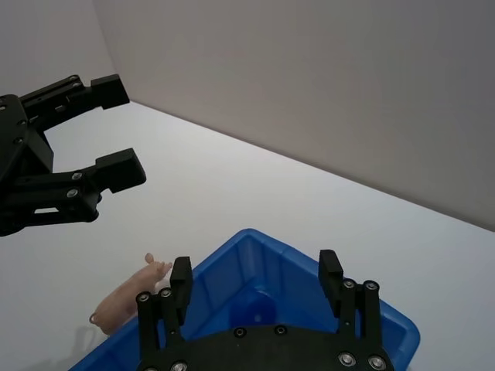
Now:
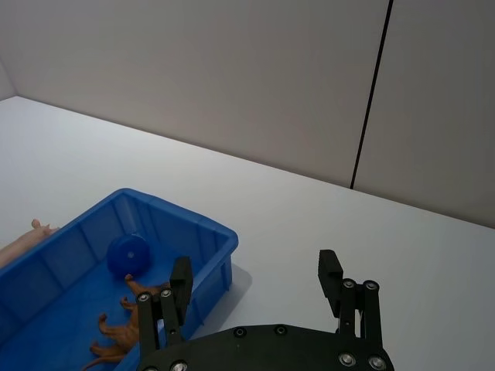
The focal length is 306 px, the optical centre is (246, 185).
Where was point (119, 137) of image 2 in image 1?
[226, 150]
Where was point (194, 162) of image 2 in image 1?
[313, 189]
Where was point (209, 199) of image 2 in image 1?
[338, 242]
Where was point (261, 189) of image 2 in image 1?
[404, 236]
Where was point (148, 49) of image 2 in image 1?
[270, 56]
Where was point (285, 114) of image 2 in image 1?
[449, 143]
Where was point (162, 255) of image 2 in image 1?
[289, 317]
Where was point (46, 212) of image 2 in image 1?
[155, 235]
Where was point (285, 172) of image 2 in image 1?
[433, 214]
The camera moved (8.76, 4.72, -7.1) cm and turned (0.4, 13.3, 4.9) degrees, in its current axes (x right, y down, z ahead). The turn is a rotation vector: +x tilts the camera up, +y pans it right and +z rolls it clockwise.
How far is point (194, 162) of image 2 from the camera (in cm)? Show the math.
Same point in image 1: (313, 189)
Lens distortion: small
With the camera's turn undone = (313, 189) rotated by (-0.4, -13.3, -4.9) degrees = (241, 188)
Parallax in x = 241 - 194 = 47 px
Pixels from centre = 241 - 246 = -5 px
Depth = (focal length * move right - pixels from centre * move ahead) / parallax = (306 * 8.76 - (-5) * (-7.1)) / 47 = (2680.56 - 35.5) / 47 = 2645.06 / 47 = 56.3 cm
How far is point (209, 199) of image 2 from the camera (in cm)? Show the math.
Same point in image 1: (338, 242)
Lens distortion: small
With the camera's turn undone = (338, 242) rotated by (-0.4, -13.3, -4.9) degrees = (269, 237)
Parallax in x = 269 - 209 = 60 px
Pixels from centre = 269 - 246 = 23 px
Depth = (focal length * move right - pixels from centre * move ahead) / parallax = (306 * 8.76 - 23 * (-7.1)) / 60 = (2680.56 - (-163.3)) / 60 = 2843.86 / 60 = 47.4 cm
